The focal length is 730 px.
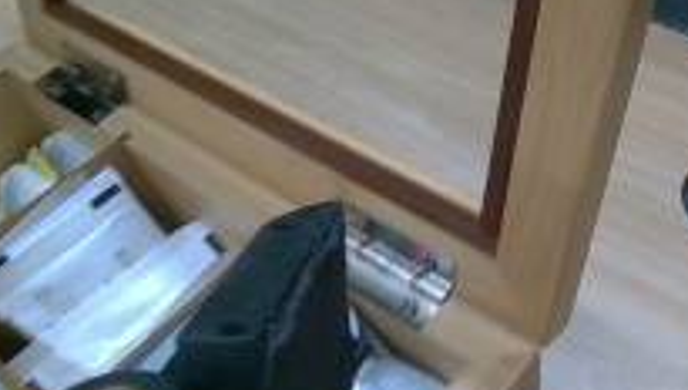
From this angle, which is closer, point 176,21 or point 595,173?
point 595,173

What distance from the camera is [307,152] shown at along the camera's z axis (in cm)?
20.6

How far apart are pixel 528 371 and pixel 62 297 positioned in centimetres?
14.0

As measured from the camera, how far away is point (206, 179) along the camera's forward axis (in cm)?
22.9

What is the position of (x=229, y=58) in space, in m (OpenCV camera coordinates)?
(-0.056, -0.070, 0.391)

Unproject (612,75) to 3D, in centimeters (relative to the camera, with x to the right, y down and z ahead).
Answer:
(5.1, -2.3, 13.2)

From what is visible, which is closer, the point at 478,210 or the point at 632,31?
the point at 632,31

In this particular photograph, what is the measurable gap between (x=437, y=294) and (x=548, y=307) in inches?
1.23

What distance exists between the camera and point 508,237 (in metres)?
0.164

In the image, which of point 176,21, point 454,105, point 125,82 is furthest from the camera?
point 176,21

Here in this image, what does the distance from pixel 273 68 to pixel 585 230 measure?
9.87 inches

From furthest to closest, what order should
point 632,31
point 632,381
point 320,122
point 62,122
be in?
point 62,122
point 632,381
point 320,122
point 632,31

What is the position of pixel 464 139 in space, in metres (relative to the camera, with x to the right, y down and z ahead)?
(0.054, -0.025, 0.322)

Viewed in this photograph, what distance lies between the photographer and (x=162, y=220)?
0.262 metres

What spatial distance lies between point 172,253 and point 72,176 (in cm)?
3.7

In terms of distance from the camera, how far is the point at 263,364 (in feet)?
0.230

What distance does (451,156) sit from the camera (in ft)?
1.041

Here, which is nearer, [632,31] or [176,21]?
[632,31]

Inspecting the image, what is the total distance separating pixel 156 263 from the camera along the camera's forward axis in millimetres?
245

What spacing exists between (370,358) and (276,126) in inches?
2.81

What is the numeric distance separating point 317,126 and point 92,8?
109 mm

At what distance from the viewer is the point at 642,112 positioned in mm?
313

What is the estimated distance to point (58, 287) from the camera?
0.765 feet
